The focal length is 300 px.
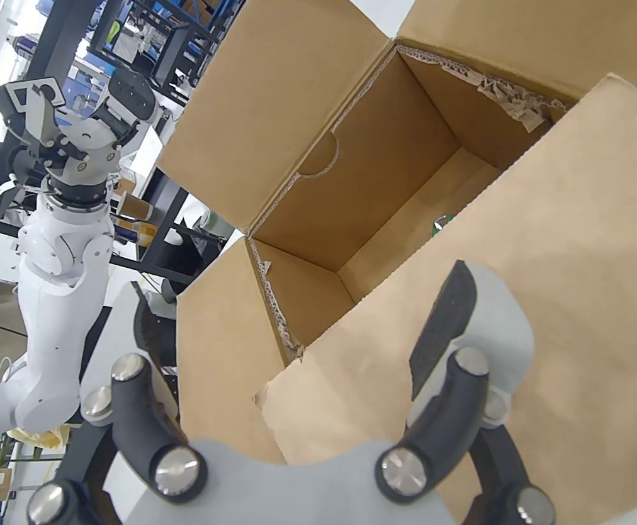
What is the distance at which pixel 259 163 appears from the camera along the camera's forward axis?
30.1 centimetres

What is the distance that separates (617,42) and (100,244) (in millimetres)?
525

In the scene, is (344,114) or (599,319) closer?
(599,319)

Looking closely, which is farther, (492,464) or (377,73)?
(377,73)

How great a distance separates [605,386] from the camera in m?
0.098

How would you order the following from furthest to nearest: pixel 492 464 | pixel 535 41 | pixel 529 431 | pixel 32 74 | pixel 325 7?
pixel 32 74
pixel 325 7
pixel 535 41
pixel 529 431
pixel 492 464

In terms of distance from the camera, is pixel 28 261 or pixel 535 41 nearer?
pixel 535 41

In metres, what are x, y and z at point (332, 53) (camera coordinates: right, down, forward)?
(0.013, -0.184, 0.258)

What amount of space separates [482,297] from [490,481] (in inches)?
1.71

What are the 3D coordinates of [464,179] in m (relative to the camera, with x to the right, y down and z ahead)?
(0.164, -0.091, 0.336)

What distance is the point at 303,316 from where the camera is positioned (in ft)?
0.941

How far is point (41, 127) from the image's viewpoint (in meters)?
0.237

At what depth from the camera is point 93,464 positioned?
6.9 cm

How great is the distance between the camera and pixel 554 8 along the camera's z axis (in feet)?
0.471

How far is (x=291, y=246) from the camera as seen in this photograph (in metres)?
0.364

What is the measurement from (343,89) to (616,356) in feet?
0.872

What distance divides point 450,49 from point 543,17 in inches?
2.32

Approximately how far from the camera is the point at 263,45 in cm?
25.8

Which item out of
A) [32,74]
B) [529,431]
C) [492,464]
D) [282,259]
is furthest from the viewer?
[32,74]

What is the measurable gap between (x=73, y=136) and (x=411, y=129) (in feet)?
1.132

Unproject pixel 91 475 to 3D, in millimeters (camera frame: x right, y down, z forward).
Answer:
(-52, 49, 69)

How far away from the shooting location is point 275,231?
0.339 meters

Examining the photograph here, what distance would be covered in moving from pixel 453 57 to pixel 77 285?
506 millimetres
